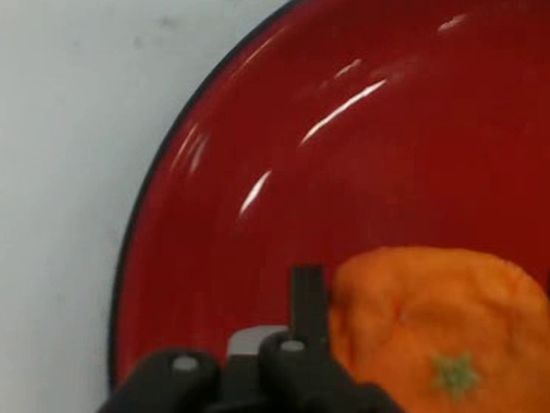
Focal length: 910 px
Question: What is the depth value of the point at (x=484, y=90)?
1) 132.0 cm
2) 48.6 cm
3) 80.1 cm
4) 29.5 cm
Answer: 4) 29.5 cm

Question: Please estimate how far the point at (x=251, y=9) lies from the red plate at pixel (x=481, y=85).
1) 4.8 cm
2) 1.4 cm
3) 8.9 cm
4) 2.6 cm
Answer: 3) 8.9 cm

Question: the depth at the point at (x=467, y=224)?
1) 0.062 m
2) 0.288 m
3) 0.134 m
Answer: 2) 0.288 m

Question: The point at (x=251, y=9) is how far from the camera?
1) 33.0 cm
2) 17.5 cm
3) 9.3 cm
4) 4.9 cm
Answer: 1) 33.0 cm

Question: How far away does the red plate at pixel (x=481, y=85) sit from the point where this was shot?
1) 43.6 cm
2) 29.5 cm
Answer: 2) 29.5 cm

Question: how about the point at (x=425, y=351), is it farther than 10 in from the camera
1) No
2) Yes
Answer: 1) No

